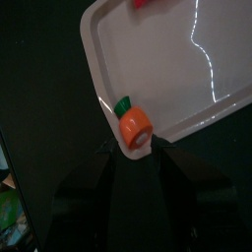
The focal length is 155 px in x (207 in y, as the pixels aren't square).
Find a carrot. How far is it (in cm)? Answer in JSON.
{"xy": [137, 128], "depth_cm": 17.8}
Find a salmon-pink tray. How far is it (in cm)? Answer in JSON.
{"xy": [166, 69], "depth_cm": 19.6}
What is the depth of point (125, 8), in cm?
19.5
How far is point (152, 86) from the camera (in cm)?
20.1
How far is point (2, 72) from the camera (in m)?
0.228
